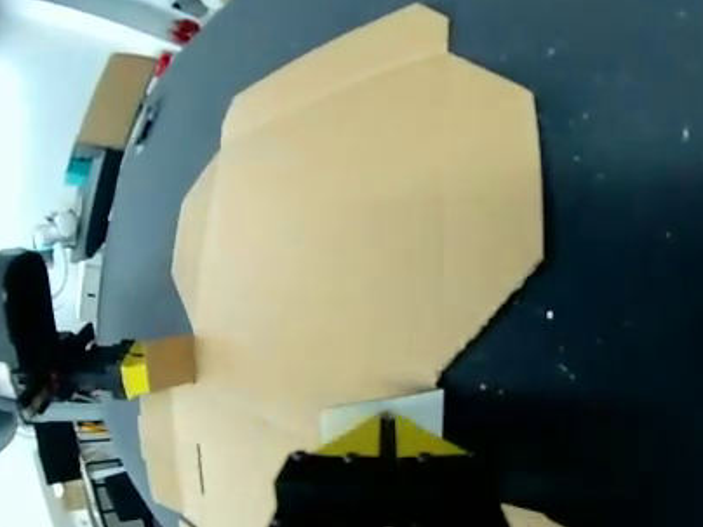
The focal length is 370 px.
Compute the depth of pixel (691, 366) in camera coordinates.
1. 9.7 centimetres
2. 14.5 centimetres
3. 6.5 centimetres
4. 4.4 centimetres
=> 3
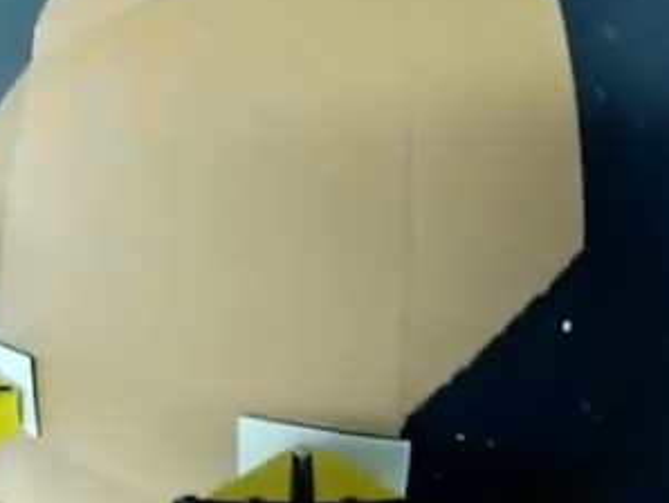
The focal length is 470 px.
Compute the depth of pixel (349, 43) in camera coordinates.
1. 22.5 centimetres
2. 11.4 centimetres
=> 2
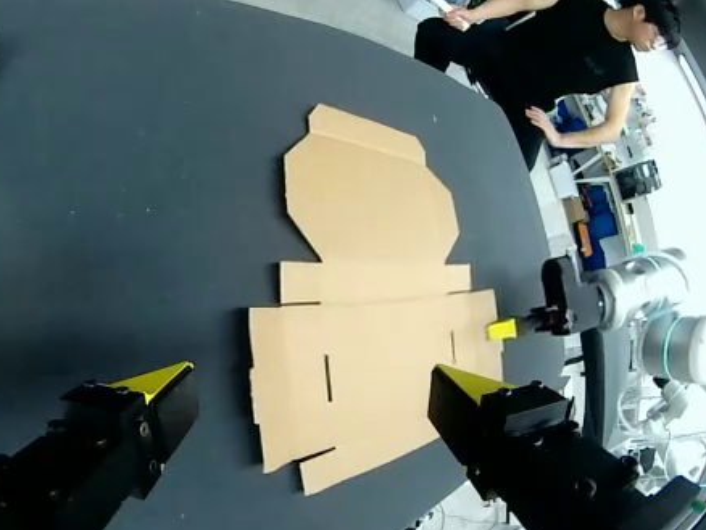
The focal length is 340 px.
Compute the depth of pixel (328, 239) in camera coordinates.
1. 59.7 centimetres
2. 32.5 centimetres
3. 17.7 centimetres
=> 2
